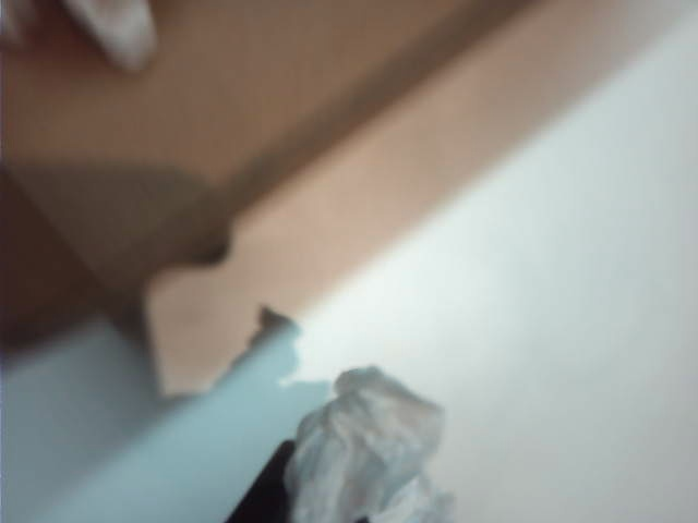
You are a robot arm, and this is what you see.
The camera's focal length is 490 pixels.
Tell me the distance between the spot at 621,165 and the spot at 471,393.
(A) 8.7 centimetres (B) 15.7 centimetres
A
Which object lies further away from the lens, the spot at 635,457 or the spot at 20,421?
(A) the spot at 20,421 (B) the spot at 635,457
B
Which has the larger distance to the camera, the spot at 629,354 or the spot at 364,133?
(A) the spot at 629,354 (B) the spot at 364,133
A
